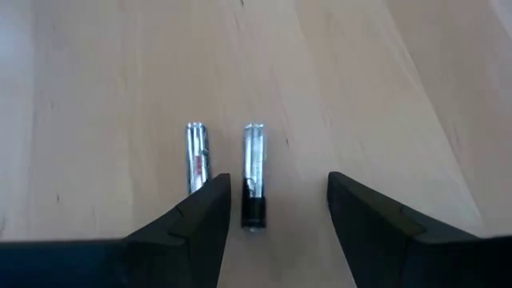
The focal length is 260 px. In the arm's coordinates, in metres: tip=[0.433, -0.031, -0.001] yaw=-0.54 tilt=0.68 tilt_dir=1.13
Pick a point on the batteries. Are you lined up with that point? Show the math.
Batteries: pixel (252, 176)
Spot straight below the gripper: (280, 187)
Offset right in the picture ≈ -0.010 m
Offset up in the picture ≈ 0.003 m
Picture right, in the arm's axes = (cos(yaw), sin(yaw)) = (cos(-0.54), sin(-0.54)) = (0.858, -0.514)
Picture up, in the arm's axes = (-sin(yaw), cos(yaw)) = (0.514, 0.858)
Move = offset right * picture right + offset up * picture up = -0.010 * (0.858, -0.514) + 0.003 * (0.514, 0.858) = (-0.007, 0.008) m
Goal = tip + move = (0.433, -0.031) + (-0.007, 0.008) = (0.426, -0.023) m
Distance to move = sqrt((-0.007)^2 + 0.008^2) = 0.011 m
Lined up (within 0.02 m)? 0.011 < 0.02, so yes
